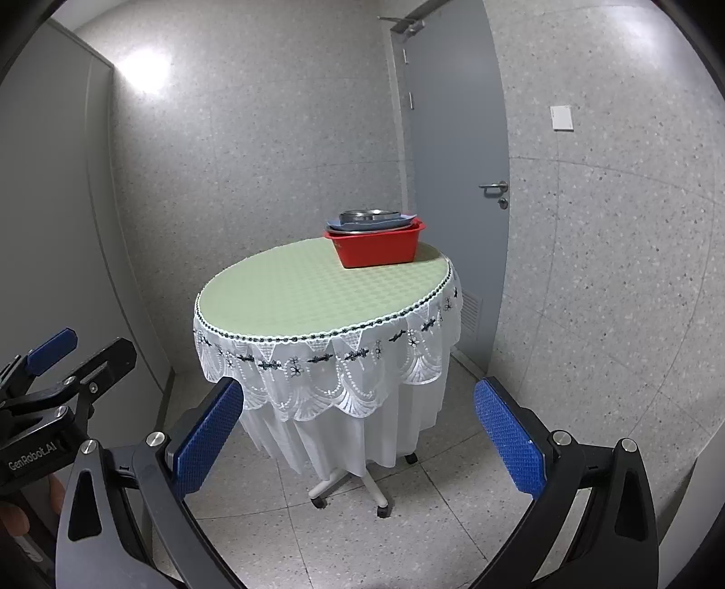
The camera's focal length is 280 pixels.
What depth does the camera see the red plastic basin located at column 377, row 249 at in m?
roughly 0.58 meters
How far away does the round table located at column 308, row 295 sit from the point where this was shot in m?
roughly 0.52 meters
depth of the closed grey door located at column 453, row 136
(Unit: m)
roughly 1.23 meters
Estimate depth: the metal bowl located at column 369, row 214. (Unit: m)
roughly 0.61 meters
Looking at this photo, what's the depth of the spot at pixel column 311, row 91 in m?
roughly 1.33 meters
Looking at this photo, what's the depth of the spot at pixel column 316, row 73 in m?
roughly 1.29 meters
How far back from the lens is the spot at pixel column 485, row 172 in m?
roughly 1.11 meters
